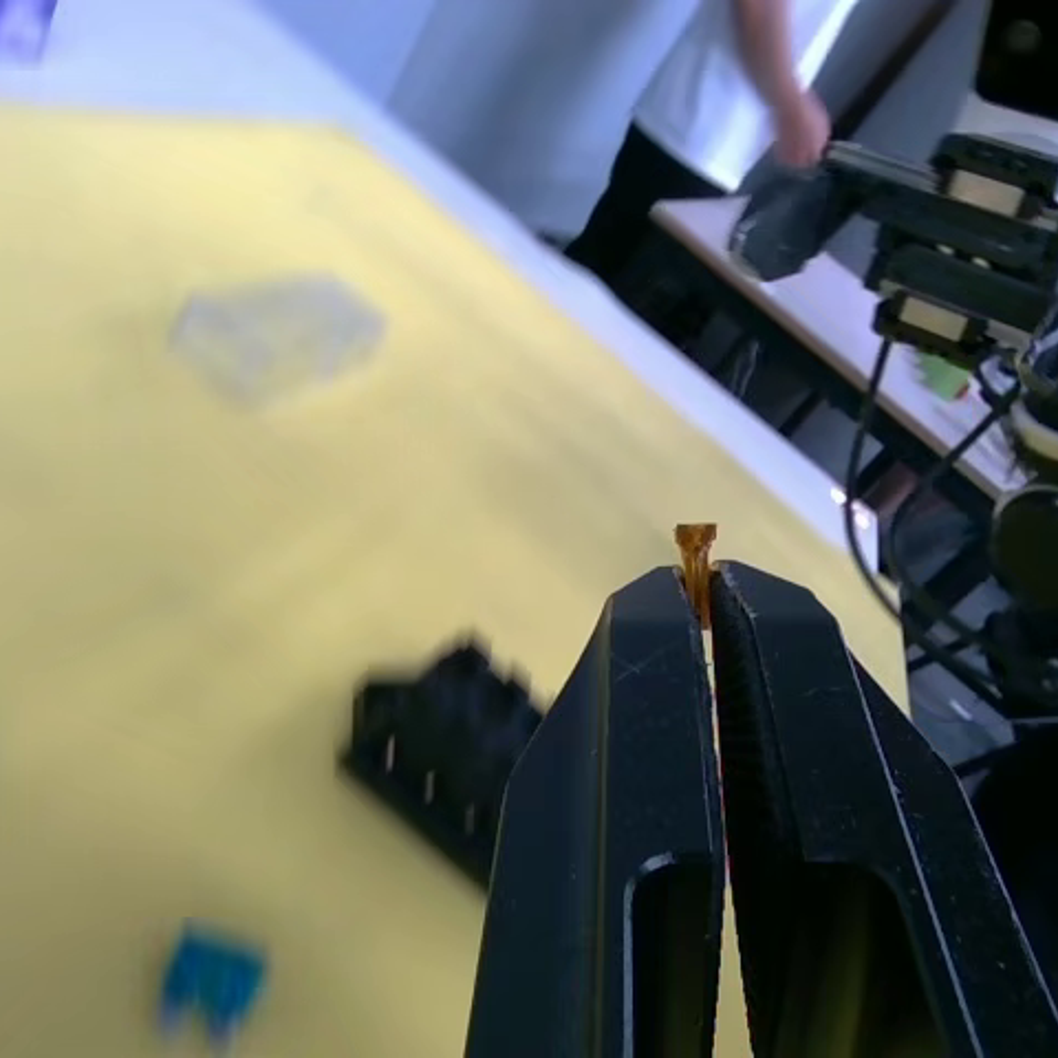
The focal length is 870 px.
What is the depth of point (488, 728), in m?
0.243
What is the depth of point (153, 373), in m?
0.313
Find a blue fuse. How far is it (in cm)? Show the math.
Pixel: (214, 975)
Opposite edges: (165, 972), (251, 1005)
Apparent size = sqrt((251 - 165)^2 + (1005 - 972)^2) = 92 px
Physical size: about 1.9 cm
Distance from the camera = focal length * physical size / apparent size = 870 * 1.9 / 92 = 18.0 cm
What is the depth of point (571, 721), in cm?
7.0
